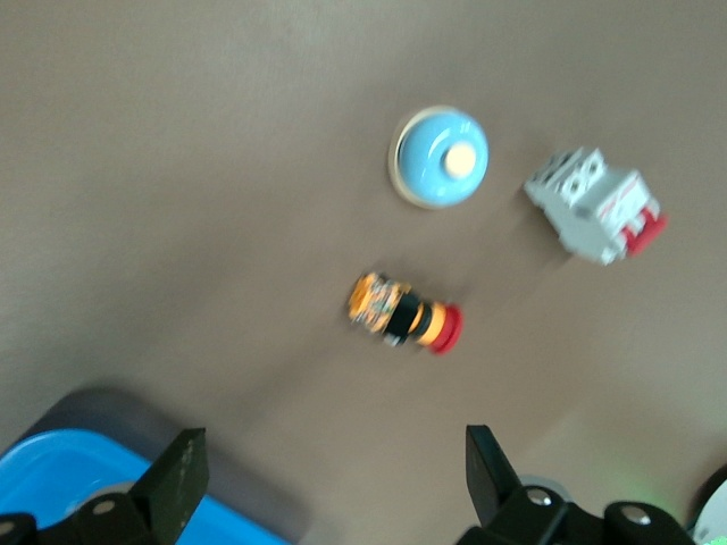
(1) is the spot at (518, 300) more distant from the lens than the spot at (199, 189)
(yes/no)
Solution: yes
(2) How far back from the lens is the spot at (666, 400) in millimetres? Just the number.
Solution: 446
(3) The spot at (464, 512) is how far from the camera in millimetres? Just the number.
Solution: 415
